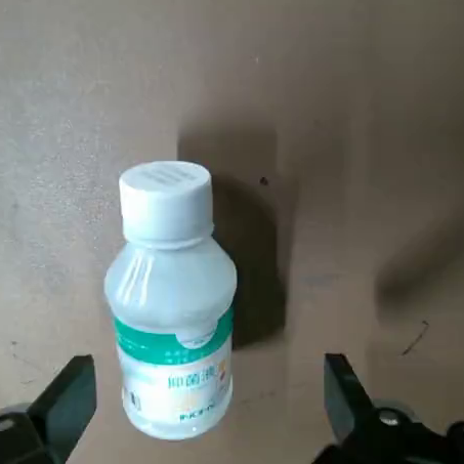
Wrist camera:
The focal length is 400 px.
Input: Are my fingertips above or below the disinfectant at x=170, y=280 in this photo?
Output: In the photo, the fingertips are below the disinfectant at x=170, y=280.
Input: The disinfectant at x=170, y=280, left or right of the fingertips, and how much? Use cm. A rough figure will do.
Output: Should be 1 cm to the left.
